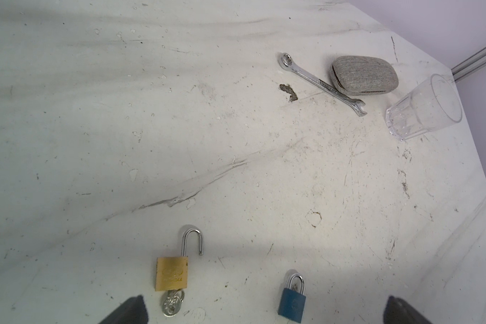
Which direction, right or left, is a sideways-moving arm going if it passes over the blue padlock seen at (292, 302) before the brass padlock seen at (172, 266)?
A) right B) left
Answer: B
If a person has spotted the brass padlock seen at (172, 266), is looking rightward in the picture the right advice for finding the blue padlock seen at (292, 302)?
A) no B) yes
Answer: B
